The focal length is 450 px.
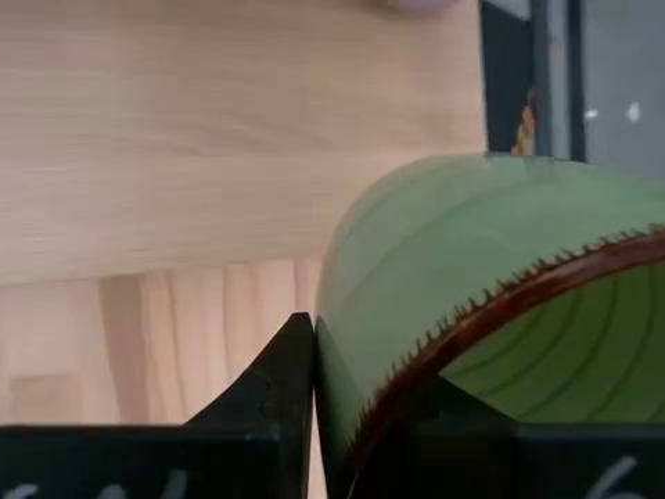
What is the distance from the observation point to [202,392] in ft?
1.104

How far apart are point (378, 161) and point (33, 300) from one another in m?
0.253

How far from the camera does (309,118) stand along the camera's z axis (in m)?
0.211

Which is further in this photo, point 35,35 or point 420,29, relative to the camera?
point 420,29

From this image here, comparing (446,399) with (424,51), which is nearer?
(446,399)

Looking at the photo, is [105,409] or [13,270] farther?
[105,409]

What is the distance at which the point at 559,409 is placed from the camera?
0.121 meters

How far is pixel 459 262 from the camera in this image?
73 millimetres

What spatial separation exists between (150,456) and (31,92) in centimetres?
19.1

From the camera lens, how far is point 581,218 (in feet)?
0.231

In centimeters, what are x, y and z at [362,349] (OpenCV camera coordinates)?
(0.5, 1.7, 7.6)

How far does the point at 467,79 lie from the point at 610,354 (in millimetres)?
166

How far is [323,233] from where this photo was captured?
0.217 meters

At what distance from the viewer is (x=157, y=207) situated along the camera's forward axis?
18.8 cm

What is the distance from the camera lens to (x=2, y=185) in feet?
0.544

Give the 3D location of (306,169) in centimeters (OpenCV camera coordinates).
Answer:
(-1.3, -3.8, 21.2)

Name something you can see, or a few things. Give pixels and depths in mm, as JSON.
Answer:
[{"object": "green mug", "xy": [510, 277], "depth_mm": 65}]
